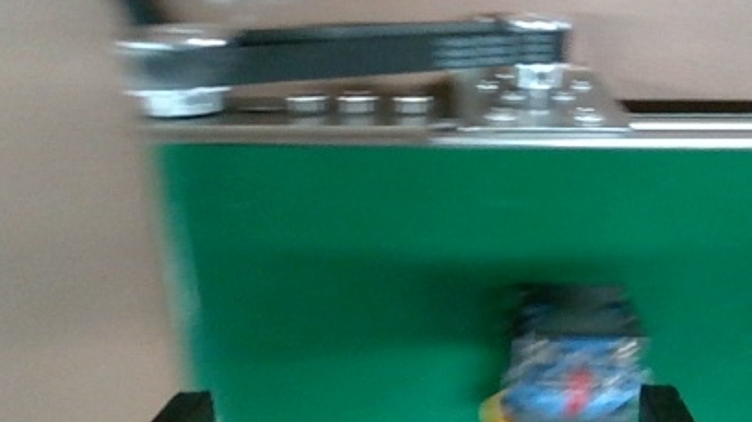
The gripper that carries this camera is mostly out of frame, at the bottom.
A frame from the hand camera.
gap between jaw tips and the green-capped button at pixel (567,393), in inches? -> Approximately 1.9 inches
